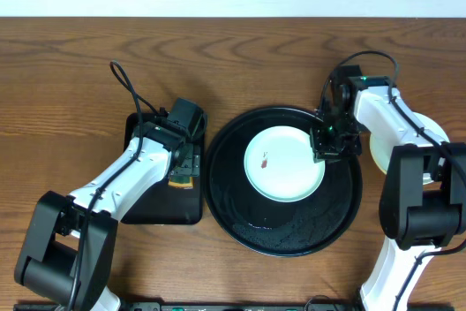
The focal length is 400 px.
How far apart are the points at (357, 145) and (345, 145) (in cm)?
4.7
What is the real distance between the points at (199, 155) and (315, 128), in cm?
25.1
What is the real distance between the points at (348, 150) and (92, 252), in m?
0.585
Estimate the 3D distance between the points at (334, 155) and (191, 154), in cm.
29.7
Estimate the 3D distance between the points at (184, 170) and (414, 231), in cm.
43.7
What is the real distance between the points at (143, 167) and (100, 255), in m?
0.150
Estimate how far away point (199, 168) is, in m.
0.835
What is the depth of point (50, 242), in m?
0.490
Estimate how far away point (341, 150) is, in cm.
83.1
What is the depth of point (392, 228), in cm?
53.1
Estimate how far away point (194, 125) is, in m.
0.719
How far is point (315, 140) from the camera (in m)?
0.838
